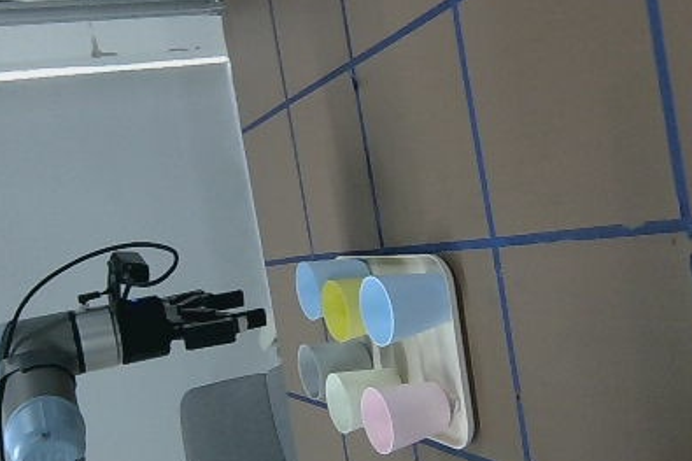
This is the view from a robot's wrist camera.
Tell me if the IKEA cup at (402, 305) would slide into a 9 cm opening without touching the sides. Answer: yes
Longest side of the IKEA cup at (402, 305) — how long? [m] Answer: 0.098 m
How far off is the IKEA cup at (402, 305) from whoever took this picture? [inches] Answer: 33.4 in
